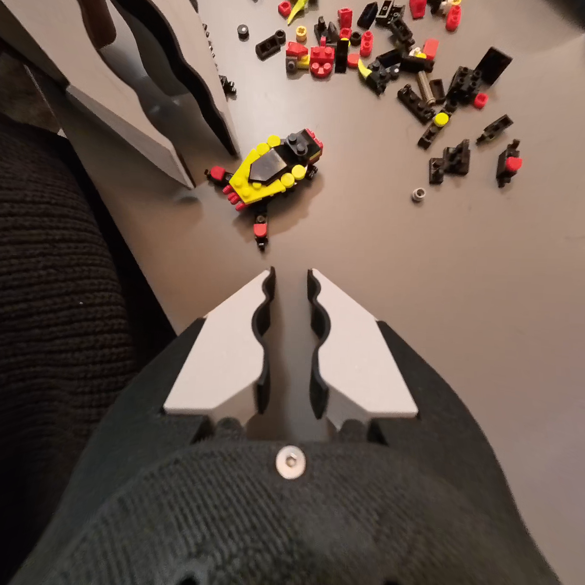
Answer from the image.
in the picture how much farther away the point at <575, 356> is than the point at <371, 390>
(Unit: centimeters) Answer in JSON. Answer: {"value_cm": 7.8}
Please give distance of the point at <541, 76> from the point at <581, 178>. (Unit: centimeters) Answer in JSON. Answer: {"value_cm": 7.5}
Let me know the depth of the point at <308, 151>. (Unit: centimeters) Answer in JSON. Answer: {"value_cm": 14.5}
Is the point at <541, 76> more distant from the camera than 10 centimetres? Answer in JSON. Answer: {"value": true}
